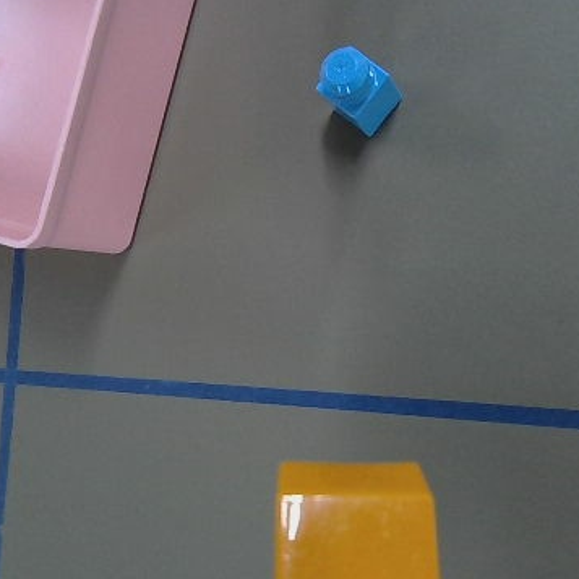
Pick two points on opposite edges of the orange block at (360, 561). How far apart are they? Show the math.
Real size ≈ 3.0 cm
Opposite edges: (276, 561), (437, 561)
Size in the image = 437 − 276 = 161 px
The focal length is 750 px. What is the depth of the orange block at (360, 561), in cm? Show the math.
Depth = focal length × real size ÷ size in the image = 750 × 3.0 ÷ 161 = 14.0 cm
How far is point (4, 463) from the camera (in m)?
0.513
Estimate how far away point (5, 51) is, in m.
0.553
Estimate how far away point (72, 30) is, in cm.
53.4
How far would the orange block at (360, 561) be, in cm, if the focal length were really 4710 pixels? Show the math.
Depth = focal length × real size ÷ size in the image = 4710 × 3.0 ÷ 161 = 87.8 cm
